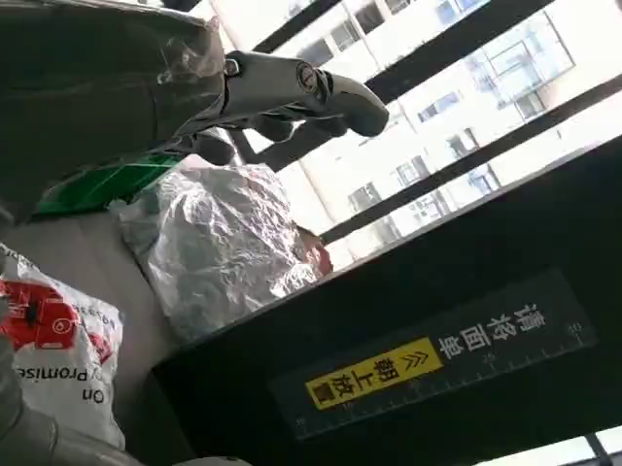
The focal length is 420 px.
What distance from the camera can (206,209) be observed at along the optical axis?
18.87 inches

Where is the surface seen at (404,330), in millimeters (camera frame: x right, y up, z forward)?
(59, -63, 275)

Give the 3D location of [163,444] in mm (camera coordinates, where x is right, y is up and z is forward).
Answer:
(-111, -160, 308)

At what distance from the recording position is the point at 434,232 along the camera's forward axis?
0.264m

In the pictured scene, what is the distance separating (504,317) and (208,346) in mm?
207

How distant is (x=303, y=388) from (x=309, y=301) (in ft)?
0.213

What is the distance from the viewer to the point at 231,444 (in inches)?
12.75

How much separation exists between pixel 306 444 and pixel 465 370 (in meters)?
0.126

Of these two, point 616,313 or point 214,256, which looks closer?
point 616,313

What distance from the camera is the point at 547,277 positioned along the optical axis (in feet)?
0.815

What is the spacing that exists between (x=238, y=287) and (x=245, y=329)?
0.128 metres

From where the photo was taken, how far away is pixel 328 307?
0.946 ft

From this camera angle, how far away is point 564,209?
0.794ft

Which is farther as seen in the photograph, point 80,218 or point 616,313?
point 80,218

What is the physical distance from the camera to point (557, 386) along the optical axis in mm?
253

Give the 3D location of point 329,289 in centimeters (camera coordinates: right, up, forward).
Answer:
(1.2, -3.8, 28.7)

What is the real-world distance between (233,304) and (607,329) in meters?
0.299

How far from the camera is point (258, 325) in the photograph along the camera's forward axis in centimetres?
30.6

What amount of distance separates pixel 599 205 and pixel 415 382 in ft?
0.482

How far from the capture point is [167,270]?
404 mm
